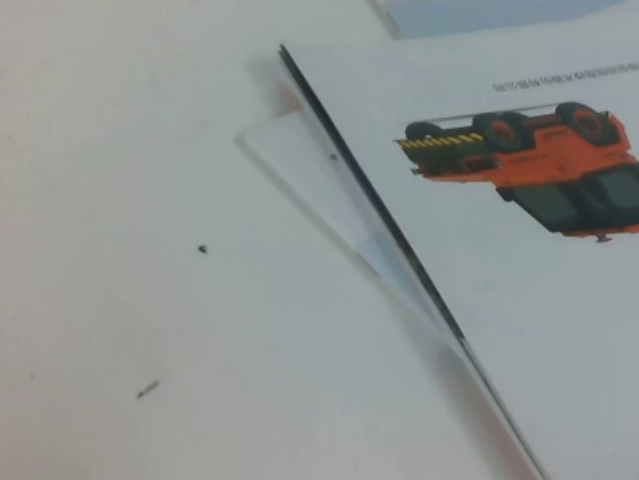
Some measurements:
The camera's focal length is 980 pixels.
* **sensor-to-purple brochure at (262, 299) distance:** not in this picture
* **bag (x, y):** bag not visible
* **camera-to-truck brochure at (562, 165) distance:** 324 mm
